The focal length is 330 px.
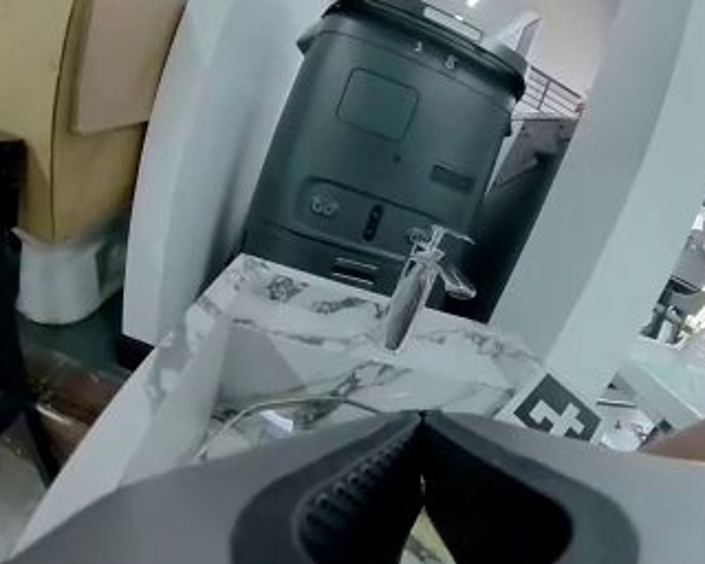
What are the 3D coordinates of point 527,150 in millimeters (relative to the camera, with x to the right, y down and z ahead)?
(561, -427, 932)

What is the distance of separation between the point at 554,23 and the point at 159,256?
583.0cm

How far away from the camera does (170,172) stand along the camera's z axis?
63.9 cm

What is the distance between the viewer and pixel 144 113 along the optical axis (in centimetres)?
57.6

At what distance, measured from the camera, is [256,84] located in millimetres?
839

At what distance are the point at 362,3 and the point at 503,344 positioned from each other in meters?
0.71

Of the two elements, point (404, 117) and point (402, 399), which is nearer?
point (402, 399)

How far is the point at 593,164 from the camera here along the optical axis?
20.45 inches

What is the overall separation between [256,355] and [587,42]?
6079mm

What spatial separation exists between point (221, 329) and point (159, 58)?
56.8 cm

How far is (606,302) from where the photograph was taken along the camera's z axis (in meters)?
0.49

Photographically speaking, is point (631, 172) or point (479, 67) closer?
point (631, 172)

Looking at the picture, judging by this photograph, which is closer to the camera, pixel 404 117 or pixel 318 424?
pixel 318 424

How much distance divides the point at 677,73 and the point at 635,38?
0.17 m

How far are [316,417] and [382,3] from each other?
0.74 m

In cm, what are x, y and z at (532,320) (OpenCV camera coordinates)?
(36.2, 8.5, 61.7)

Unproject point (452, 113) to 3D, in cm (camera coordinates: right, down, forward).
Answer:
(21.6, -38.0, 66.6)

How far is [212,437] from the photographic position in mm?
380

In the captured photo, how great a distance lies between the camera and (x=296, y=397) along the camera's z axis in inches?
16.68

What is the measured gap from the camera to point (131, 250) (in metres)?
0.70

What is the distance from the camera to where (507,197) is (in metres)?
1.02
